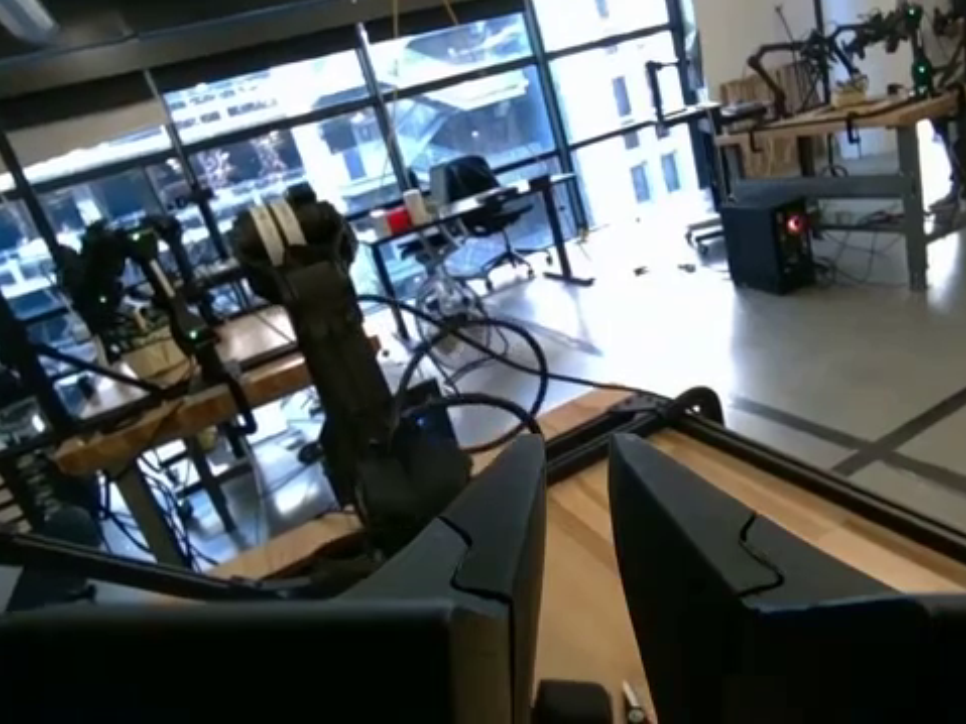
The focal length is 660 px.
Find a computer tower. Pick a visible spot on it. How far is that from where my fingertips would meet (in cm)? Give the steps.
Where the fingertips would meet: at (588, 466), depth ≈ 10.9 cm
Computer tower: at (763, 218), depth ≈ 343.4 cm
Ahead = object depth - fingertip depth = 343.4 - 10.9 = 332.5 cm
Right of the fingertips ≈ 123.8 cm
Down from the fingertips ≈ -73.0 cm
Straight-line distance = sqrt(ahead^2 + right^2 + down^2) = sqrt(332.5^2 + 123.8^2 + (-73.0)^2) = 362.2 cm
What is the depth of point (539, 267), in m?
5.192
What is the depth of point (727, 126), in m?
3.853
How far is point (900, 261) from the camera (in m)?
3.397
